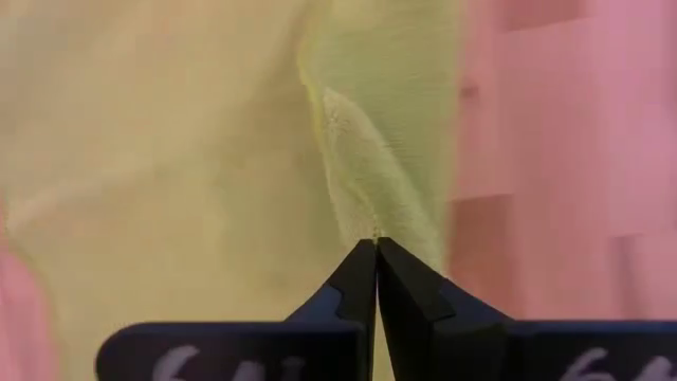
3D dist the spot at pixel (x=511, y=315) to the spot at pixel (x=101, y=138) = 21.7 cm
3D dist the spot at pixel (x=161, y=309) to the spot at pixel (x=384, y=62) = 16.3 cm
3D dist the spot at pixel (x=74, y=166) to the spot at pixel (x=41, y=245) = 4.5 cm
